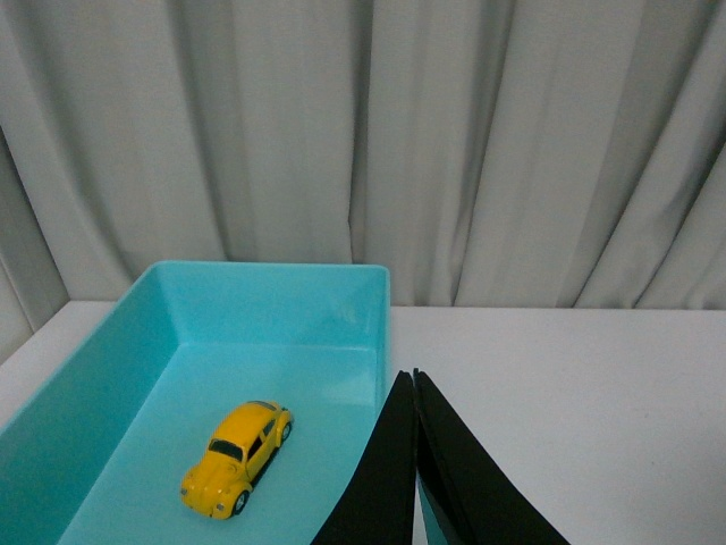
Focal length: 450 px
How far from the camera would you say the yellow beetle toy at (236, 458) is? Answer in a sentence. The yellow beetle toy at (236, 458) lies at roughly 333 mm from the camera.
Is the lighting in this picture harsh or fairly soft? Fairly soft and even
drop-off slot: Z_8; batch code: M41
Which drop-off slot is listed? The drop-off slot listed is Z_8.
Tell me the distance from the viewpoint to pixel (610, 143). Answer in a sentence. Pixel (610, 143) has a depth from the camera of 449 mm.
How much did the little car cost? I can't tell its price from the photo.
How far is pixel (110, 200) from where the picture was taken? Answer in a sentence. The estimated depth of pixel (110, 200) from the camera is 504 mm.
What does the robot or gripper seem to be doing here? Possibly picking up or placing a toy car
